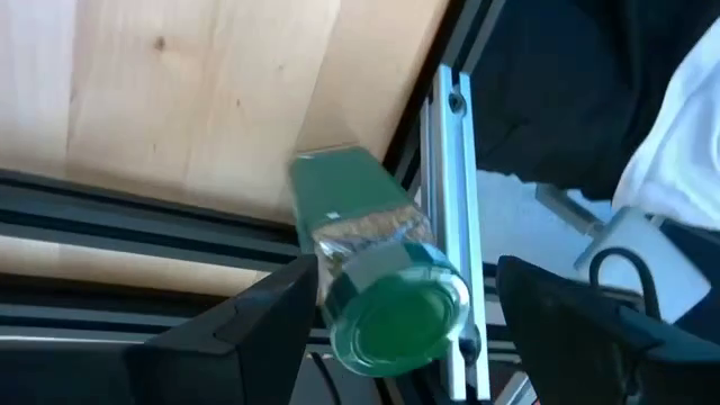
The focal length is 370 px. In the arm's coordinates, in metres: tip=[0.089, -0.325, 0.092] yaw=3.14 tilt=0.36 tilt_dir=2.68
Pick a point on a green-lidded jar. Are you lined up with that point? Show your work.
Green-lidded jar: pixel (377, 280)
Going straight down, the gripper lands at: (396, 270)
Gap right in the image ≈ -0.008 m
Gap up in the image ≈ 0.003 m
Image right, in the arm's axes = (cos(yaw), sin(yaw)) = (cos(3.14), sin(3.14)) = (-1.000, 0.002)
Image up, in the arm's axes = (-sin(yaw), cos(yaw)) = (-0.002, -1.000)
Move = gap right · image right + gap up · image up = -0.008 · (-1.000, 0.002) + 0.003 · (-0.002, -1.000) = (0.008, -0.003) m
New position = tip + move = (0.089, -0.325) + (0.008, -0.003) = (0.097, -0.328) m
Length of the move = √(0.008² + (-0.003)²) = 0.009 m
Lined up (within 0.02 m)? 0.009 < 0.02, so yes
